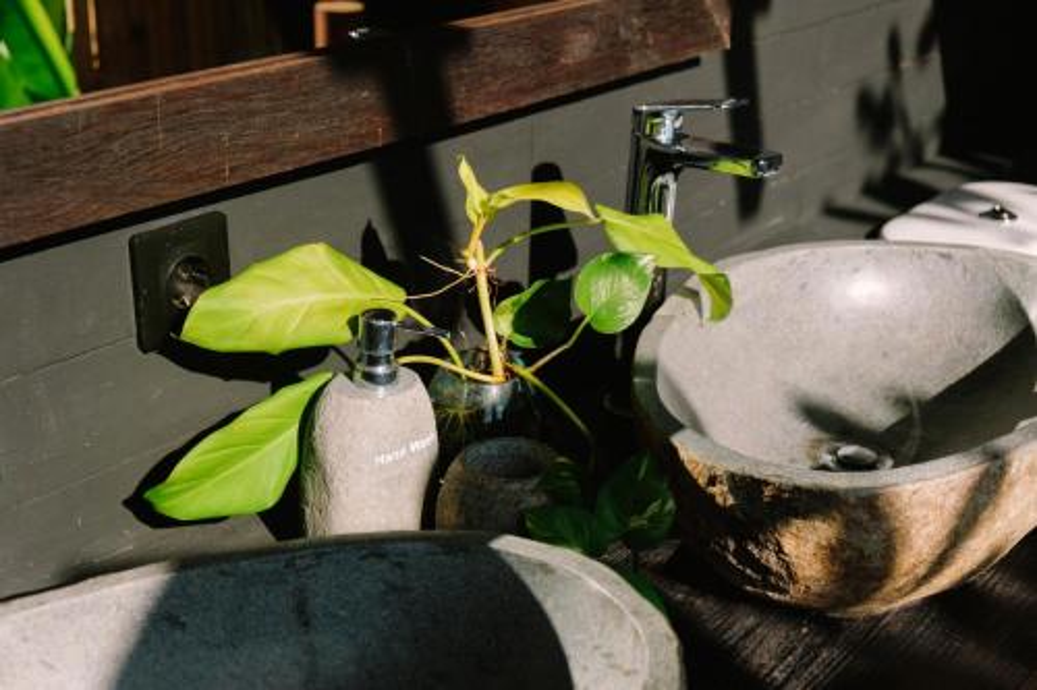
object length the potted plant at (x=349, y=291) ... 1.3ft
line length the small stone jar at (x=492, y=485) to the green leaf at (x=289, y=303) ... 0.6ft
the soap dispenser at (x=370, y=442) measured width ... 0.3ft
